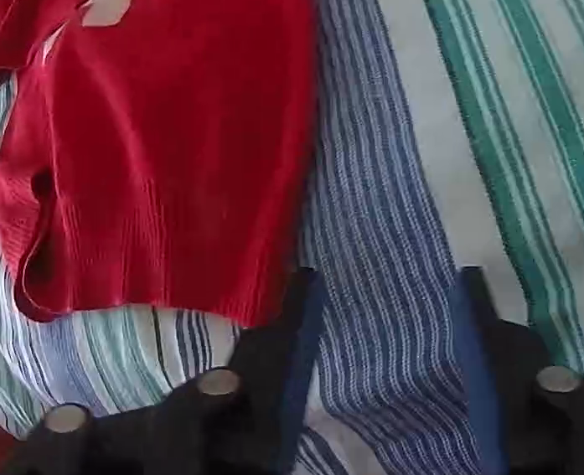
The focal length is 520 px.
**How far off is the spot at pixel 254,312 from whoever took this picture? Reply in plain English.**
The spot at pixel 254,312 is at a depth of 15.7 cm.

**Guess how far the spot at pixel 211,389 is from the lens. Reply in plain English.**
Relative to the camera, the spot at pixel 211,389 sits at a depth of 7.9 cm.

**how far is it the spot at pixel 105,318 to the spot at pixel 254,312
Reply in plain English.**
The spot at pixel 105,318 and the spot at pixel 254,312 sit about 9.5 cm from each other.

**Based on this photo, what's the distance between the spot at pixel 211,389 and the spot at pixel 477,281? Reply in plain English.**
The real-world distance between the spot at pixel 211,389 and the spot at pixel 477,281 is approximately 5.7 cm.

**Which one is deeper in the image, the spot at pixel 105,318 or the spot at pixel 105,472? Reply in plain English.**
Depth comparison of the spot at pixel 105,472 and the spot at pixel 105,318: the farther is the spot at pixel 105,318.

